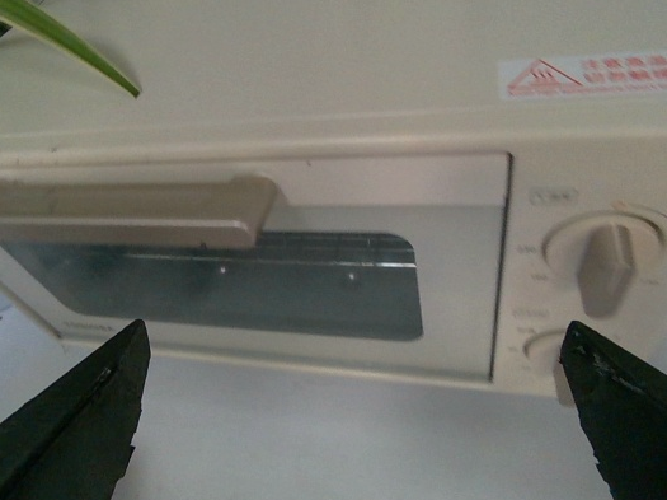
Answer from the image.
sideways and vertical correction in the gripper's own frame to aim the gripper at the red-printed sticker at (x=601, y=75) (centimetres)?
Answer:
8.8 cm right; 2.9 cm up
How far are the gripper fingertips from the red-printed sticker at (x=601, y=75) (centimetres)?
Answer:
about 12.8 cm
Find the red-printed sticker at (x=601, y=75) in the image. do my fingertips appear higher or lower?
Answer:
lower
